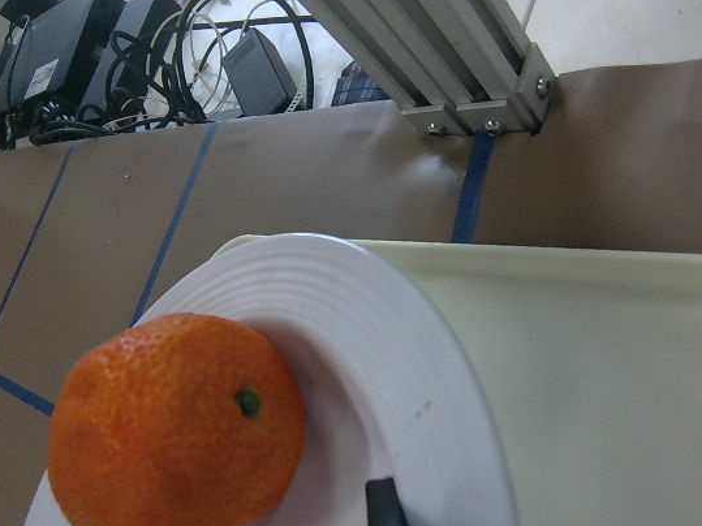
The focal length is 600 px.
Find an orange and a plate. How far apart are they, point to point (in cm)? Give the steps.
Orange: at (180, 423), depth ≈ 16.1 cm
Plate: at (393, 397), depth ≈ 13.7 cm
Difference in the image plane ≈ 5.7 cm
Depth difference = 16.1 − 13.7 = 2.4 cm
Total distance = √(difference in the image plane² + depth difference²) = √(5.7² + 2.4²) = 6.2 cm
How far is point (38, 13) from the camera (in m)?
1.01
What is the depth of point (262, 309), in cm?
18.3
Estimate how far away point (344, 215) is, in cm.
32.6
